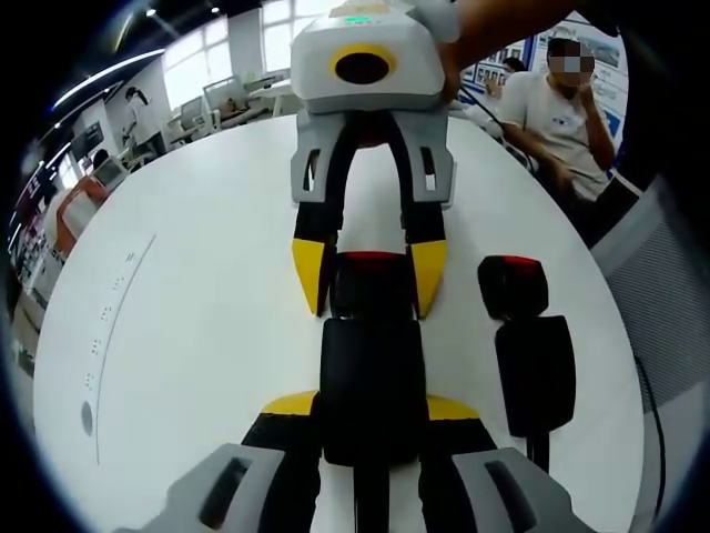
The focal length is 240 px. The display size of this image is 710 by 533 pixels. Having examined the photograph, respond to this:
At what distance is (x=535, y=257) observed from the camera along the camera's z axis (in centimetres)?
19.0

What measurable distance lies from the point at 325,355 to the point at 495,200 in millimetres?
261

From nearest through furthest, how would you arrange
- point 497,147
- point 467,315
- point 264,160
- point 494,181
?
1. point 467,315
2. point 494,181
3. point 264,160
4. point 497,147

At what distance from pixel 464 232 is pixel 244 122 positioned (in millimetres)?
2629

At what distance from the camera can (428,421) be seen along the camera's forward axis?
0.084m

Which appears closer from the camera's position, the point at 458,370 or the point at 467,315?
the point at 458,370

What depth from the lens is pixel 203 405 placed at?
4.53 inches

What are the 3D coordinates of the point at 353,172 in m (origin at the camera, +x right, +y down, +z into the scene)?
(-0.015, -0.142, 0.265)

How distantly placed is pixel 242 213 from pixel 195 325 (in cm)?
13.3

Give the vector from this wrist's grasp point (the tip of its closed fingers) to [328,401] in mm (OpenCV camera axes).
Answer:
(-20, -6, -16)

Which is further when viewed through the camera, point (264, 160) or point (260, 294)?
point (264, 160)

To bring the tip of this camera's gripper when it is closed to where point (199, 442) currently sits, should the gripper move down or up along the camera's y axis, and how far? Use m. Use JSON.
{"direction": "down", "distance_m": 0.041}

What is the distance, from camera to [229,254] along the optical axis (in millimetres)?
189

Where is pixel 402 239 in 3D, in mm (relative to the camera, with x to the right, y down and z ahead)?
(32, -42, 197)

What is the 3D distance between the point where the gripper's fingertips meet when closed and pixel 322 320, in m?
0.062

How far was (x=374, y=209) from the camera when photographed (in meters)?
0.220

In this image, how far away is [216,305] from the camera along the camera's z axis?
0.158 m

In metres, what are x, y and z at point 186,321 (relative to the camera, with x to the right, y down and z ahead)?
(-0.144, 0.027, 0.150)

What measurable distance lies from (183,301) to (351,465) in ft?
0.596

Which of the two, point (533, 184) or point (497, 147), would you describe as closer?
point (533, 184)

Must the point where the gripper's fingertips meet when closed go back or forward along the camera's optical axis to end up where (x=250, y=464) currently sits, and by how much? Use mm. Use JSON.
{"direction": "back", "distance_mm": 66}

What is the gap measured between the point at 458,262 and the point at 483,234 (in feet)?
0.170

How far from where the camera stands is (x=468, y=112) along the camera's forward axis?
1282mm

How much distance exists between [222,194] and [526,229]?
1.226 feet

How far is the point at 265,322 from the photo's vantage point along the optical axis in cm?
15.2

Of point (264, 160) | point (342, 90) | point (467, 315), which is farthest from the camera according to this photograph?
point (264, 160)

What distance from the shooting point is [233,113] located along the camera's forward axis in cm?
169.3
